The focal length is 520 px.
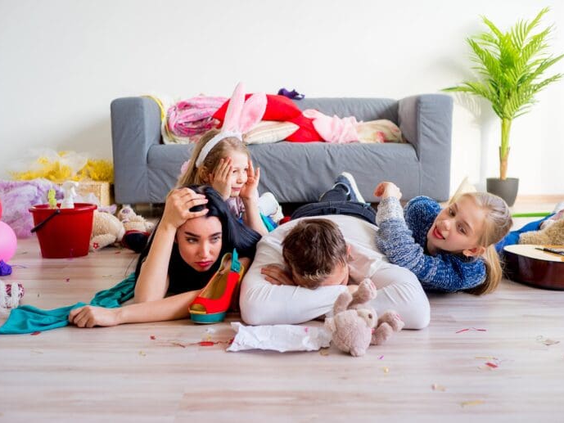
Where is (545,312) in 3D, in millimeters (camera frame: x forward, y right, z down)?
(1448, 730, 281)

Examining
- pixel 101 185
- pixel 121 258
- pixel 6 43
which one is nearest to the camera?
pixel 121 258

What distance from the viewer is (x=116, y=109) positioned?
3.01 m

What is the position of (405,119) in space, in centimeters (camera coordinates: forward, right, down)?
(337, 80, -60)

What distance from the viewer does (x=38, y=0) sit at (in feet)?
12.2

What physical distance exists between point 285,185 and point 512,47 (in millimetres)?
1900

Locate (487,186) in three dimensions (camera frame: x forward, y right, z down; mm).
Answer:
(3886, 1531, -189)

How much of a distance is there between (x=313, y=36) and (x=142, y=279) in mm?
2969

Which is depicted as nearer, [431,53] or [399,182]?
[399,182]

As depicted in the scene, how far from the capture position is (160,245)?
1.35 metres

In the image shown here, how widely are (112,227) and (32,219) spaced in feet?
1.79

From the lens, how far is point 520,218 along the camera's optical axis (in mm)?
3046

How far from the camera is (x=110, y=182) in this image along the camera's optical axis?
11.0ft

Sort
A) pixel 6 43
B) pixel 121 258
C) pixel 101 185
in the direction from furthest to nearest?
pixel 6 43 > pixel 101 185 > pixel 121 258

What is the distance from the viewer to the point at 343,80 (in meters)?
3.93

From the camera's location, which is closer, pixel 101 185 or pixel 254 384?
pixel 254 384

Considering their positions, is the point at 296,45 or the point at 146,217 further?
the point at 296,45

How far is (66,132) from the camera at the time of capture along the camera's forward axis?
3.82m

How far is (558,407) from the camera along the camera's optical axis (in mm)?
897

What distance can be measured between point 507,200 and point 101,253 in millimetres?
2868

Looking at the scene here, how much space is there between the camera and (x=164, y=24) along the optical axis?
3.77 meters

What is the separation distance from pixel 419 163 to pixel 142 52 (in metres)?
2.16

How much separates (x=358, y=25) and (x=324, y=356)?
3.28 metres
